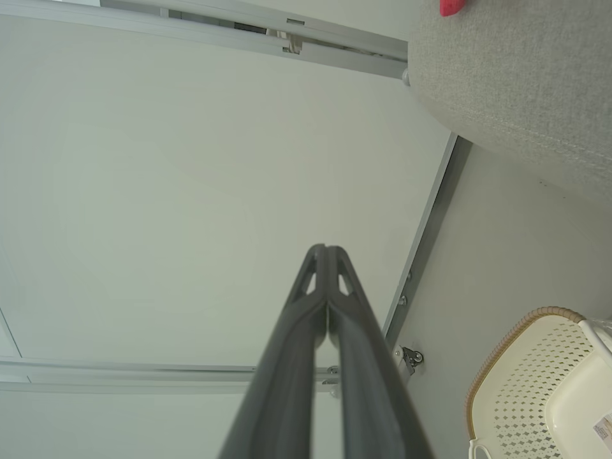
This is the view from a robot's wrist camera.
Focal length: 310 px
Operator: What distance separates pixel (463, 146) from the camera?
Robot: Pixel (463, 146) appears at a camera distance of 81.1 cm.
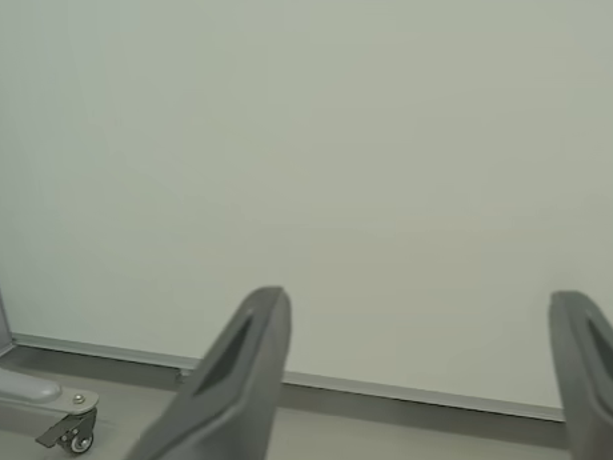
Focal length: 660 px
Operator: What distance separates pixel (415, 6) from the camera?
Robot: Pixel (415, 6) appears at a camera distance of 71.2 cm.
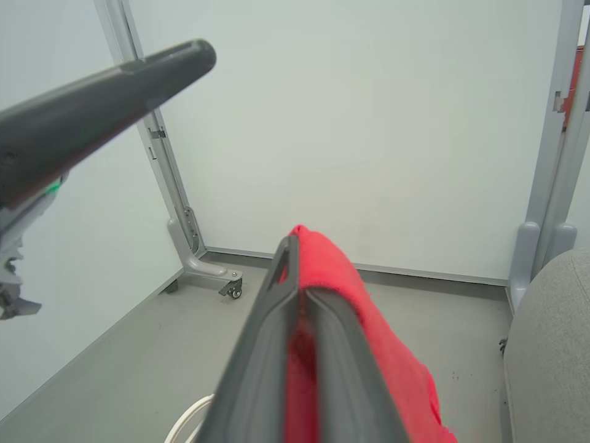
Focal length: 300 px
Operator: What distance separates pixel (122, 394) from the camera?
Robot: Pixel (122, 394) appears at a camera distance of 68.6 cm.
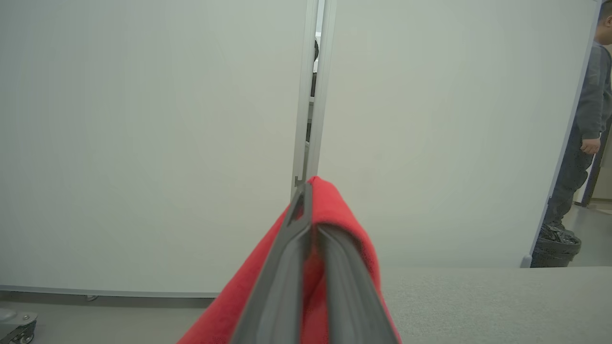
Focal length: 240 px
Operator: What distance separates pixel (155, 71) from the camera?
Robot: Pixel (155, 71) appears at a camera distance of 64.0 cm.
